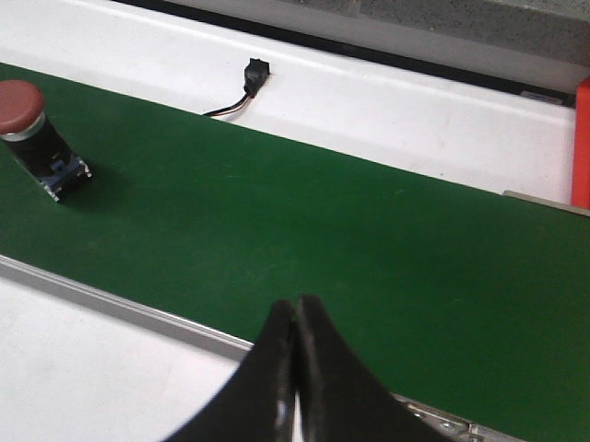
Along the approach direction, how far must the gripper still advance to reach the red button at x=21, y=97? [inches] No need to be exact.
6 in more.
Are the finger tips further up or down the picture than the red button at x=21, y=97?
The finger tips are further down in the picture.
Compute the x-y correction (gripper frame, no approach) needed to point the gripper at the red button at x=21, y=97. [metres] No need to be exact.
Shift 0.15 m left and 0.04 m up.
